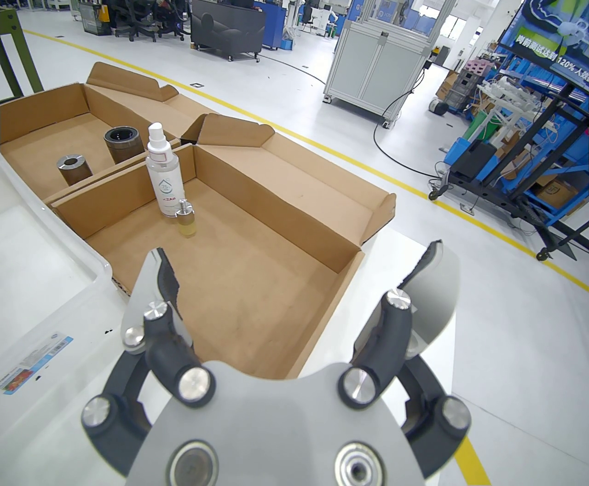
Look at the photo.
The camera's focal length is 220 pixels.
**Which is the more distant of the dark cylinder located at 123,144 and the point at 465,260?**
The point at 465,260.

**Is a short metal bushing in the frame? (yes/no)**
Yes.

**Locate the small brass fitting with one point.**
186,222

